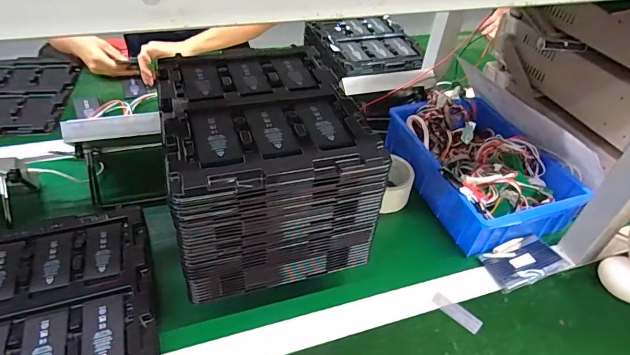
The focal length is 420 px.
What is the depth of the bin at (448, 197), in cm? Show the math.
Edge pixels: (398, 106), (545, 235)
True size ~ 33.4 cm
Size in the image = sqrt((545 - 398)**2 + (235 - 106)**2) = 196 px
Depth = focal length * true size / size in the image = 420 * 33.4 / 196 = 71.6 cm
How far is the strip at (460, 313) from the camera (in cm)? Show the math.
Edge pixels: (434, 295), (480, 329)
True size ~ 7.5 cm
Size in the image = sqrt((480 - 434)**2 + (329 - 295)**2) = 57 px
Depth = focal length * true size / size in the image = 420 * 7.5 / 57 = 55.3 cm
